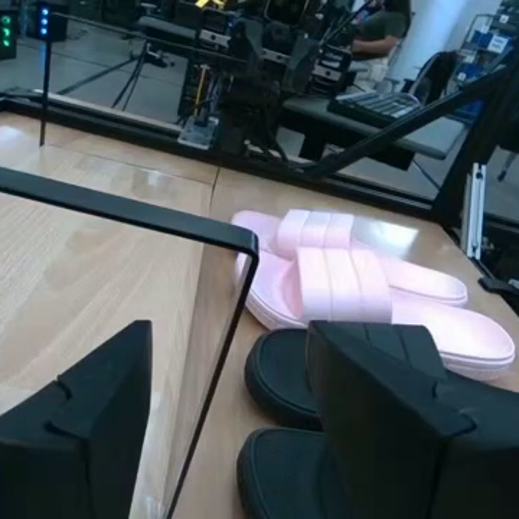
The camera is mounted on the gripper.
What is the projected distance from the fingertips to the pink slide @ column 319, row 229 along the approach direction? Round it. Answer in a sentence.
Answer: It's 0.36 m.
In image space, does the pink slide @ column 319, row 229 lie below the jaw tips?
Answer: No.
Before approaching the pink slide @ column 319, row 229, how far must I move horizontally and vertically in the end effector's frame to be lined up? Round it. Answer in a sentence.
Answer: You'd move 0.12 m right and 0.07 m down.
